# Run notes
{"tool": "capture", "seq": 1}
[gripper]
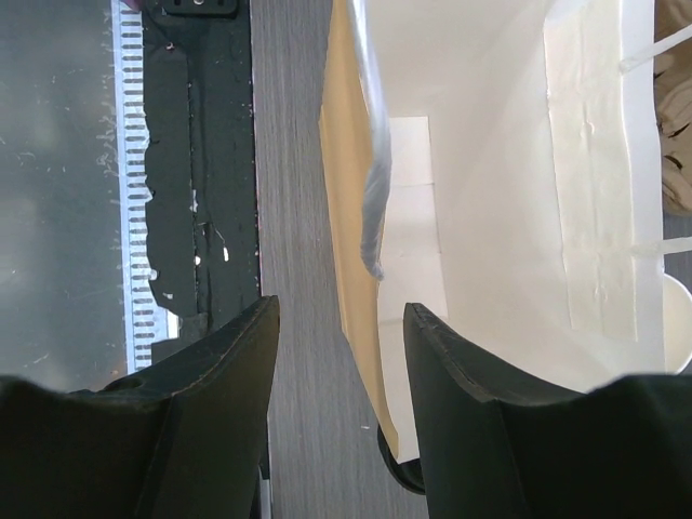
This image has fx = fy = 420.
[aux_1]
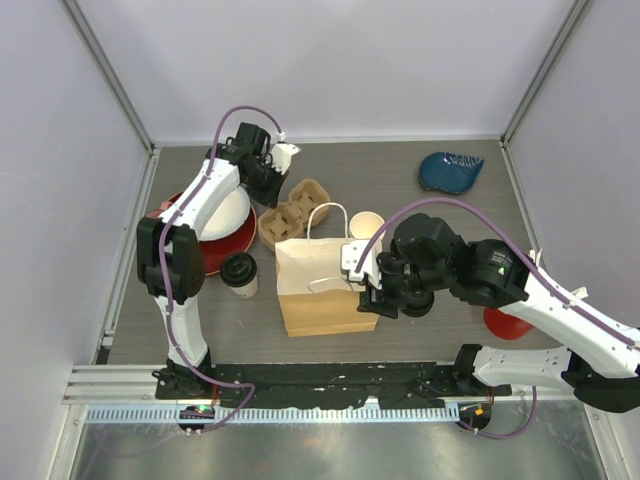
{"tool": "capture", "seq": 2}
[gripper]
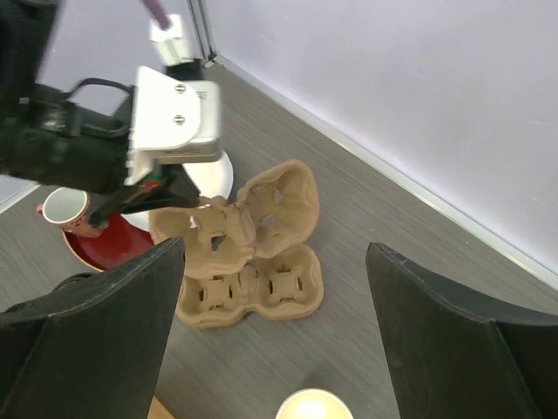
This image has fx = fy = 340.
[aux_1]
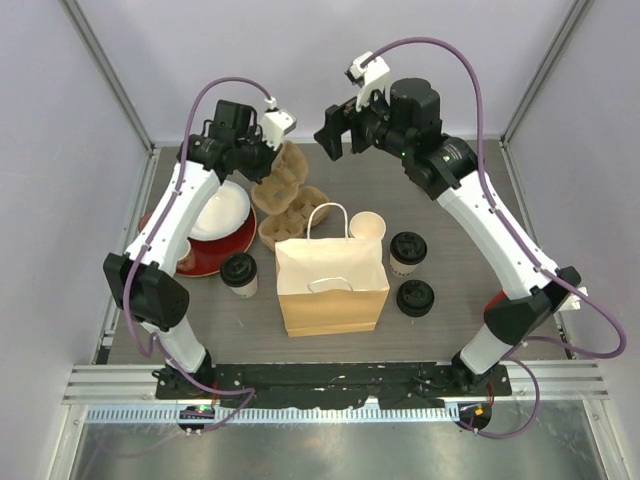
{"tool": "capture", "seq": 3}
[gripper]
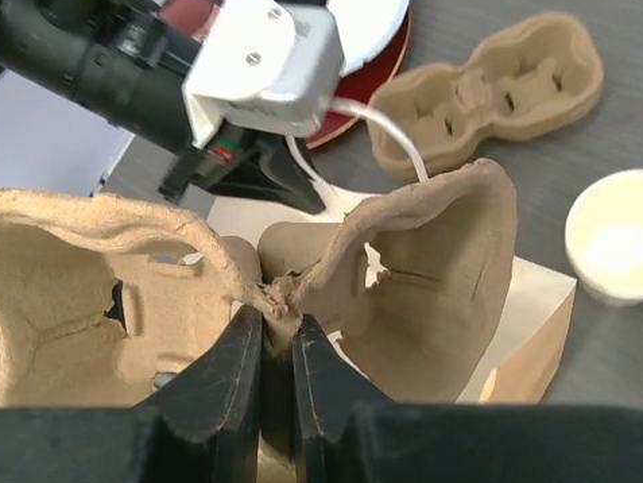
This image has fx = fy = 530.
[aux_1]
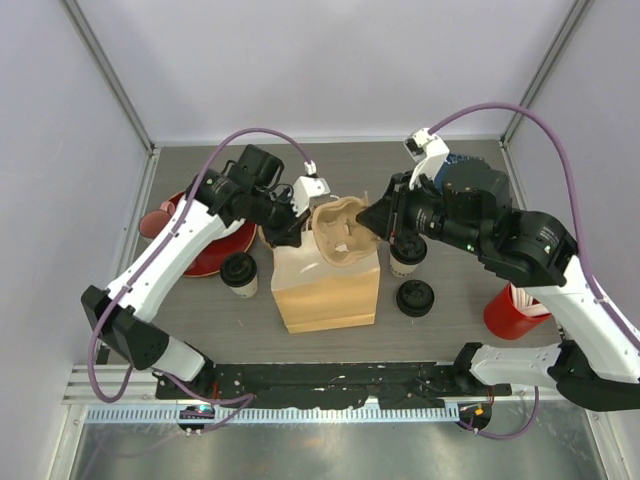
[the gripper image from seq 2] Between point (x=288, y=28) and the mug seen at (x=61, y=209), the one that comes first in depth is the mug seen at (x=61, y=209).
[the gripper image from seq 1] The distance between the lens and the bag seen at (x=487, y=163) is 30.2 cm.
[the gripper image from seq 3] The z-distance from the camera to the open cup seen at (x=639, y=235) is 39.3 cm.
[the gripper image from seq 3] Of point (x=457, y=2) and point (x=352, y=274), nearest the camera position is point (x=352, y=274).
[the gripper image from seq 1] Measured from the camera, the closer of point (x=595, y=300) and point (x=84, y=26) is point (x=595, y=300).
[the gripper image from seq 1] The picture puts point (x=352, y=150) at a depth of 21.5 cm.
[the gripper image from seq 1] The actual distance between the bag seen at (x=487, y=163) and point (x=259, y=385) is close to 24.7 cm.
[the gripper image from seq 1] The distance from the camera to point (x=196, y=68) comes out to 40.6 cm.
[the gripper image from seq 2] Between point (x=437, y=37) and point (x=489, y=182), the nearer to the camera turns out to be point (x=437, y=37).
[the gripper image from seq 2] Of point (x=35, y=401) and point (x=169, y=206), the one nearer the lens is point (x=35, y=401).
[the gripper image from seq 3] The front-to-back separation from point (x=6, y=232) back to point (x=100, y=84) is 10.2 cm.
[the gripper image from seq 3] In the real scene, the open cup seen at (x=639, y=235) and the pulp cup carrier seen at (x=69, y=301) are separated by 38.6 cm, point to point.
